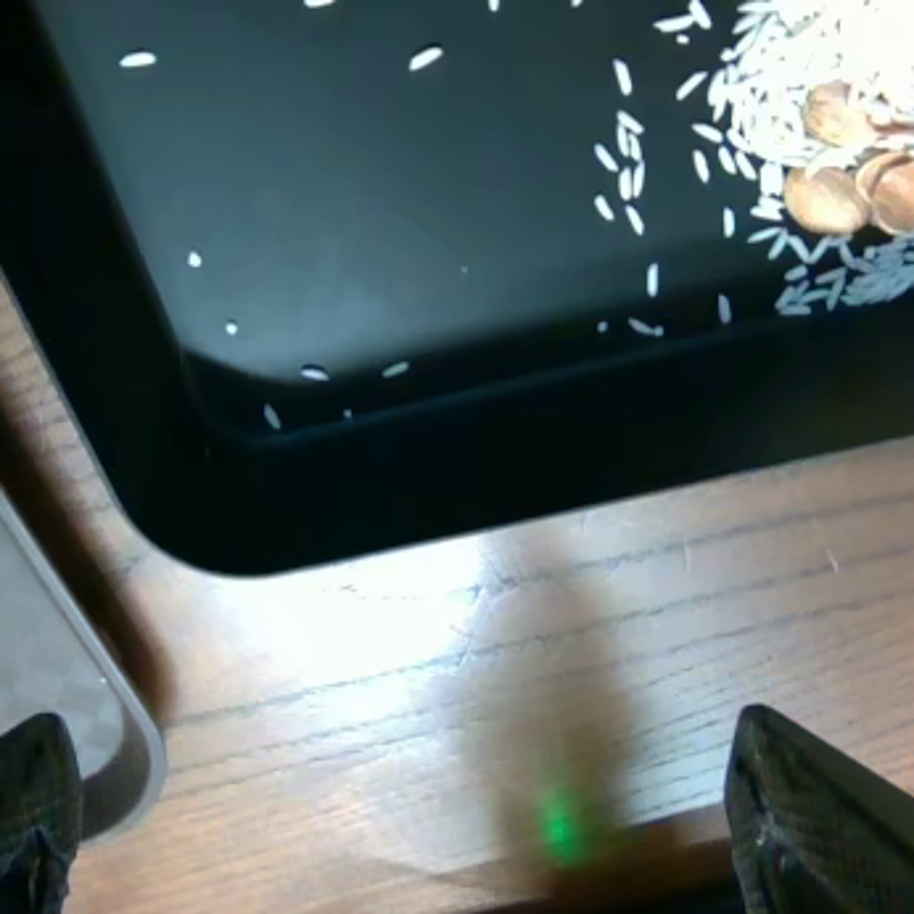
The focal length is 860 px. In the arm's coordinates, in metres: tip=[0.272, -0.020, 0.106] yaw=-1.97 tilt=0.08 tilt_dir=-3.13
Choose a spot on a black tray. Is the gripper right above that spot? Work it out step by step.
Black tray: at (368, 183)
Spot straight below the gripper: (371, 374)
Offset right in the image ≈ 0.000 m
Offset up in the image ≈ 0.042 m
Image right, in the arm's axes = (cos(yaw), sin(yaw)) = (cos(-1.97), sin(-1.97)) = (-0.389, -0.921)
Image up, in the arm's axes = (-sin(yaw), cos(yaw)) = (0.921, -0.389)
Move = offset right × image right + offset up × image up = 0.000 × (-0.389, -0.921) + 0.042 × (0.921, -0.389) = (0.039, -0.016) m
New position = tip + move = (0.272, -0.020) + (0.039, -0.016) = (0.311, -0.036) m
Distance to move = √(0.039² + (-0.016)²) = 0.042 m
Lined up (within 0.02 m)? 0.042 ≥ 0.02, so no
